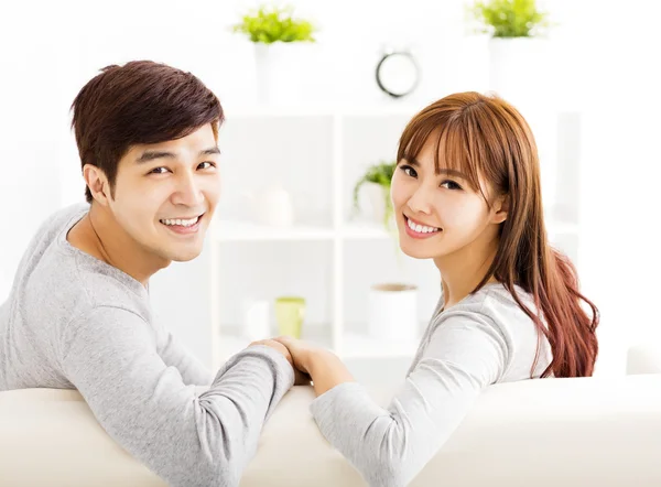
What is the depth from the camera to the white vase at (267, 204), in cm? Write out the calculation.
Edge pixels: (246, 204), (293, 204)
Physical size parallel to the image plane: about 16.8 cm
Size in the image = 293 - 246 = 47 px
Focal length: about 900 px
Distance = focal length * physical size / size in the image = 900 * 16.8 / 47 = 321.7 cm
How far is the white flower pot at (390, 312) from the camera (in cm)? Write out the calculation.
Edge pixels: (393, 283), (393, 341)
Physical size parallel to the image plane: about 21.6 cm
Size in the image = 341 - 283 = 58 px
Distance = focal length * physical size / size in the image = 900 * 21.6 / 58 = 335.2 cm
